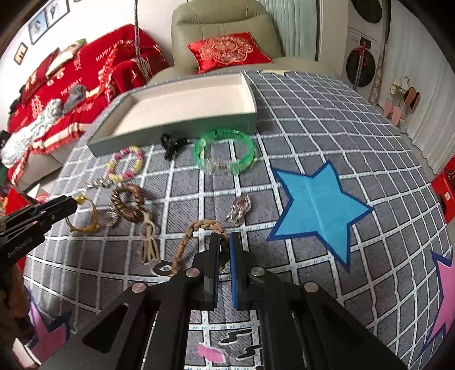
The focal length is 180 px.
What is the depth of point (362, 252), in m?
0.127
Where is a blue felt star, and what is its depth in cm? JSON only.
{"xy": [320, 210], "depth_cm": 16.1}
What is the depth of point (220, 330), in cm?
11.0
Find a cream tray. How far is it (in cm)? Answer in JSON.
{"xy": [188, 108], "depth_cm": 29.9}
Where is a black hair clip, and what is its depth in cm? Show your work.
Location: (169, 144)
Edges: (169, 160), (174, 139)
Size in the image = sqrt((174 - 169)**2 + (160 - 139)**2) = 22 px
Real size ~ 2.9 cm
Distance = focal length * real size / size in the image = 180 * 2.9 / 22 = 23.7 cm
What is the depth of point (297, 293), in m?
0.060
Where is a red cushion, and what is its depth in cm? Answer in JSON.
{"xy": [236, 49], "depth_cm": 73.3}
